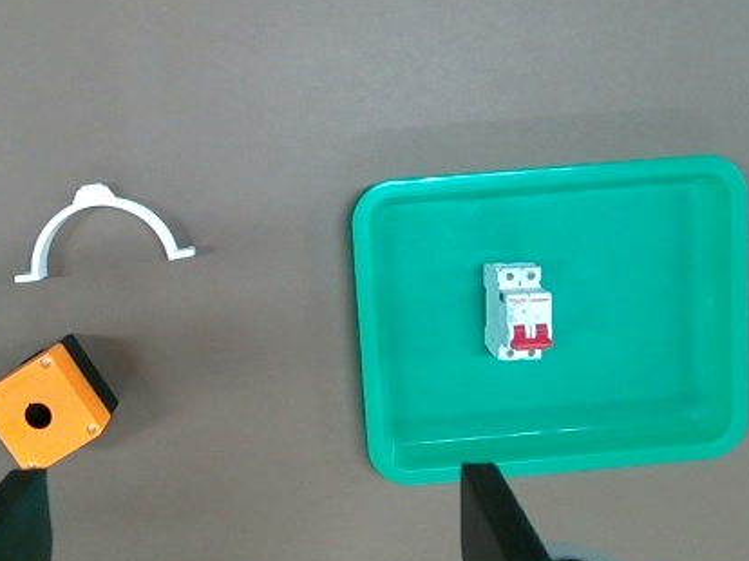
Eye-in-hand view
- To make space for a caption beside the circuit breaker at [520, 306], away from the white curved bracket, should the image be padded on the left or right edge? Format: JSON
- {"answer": "right"}
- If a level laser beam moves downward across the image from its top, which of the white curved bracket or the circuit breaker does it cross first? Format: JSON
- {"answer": "the white curved bracket"}
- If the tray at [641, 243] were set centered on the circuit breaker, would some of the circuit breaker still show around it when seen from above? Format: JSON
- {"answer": "no"}
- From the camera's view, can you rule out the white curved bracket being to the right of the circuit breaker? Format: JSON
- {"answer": "yes"}
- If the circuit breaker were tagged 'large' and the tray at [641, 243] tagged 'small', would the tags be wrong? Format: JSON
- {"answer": "yes"}
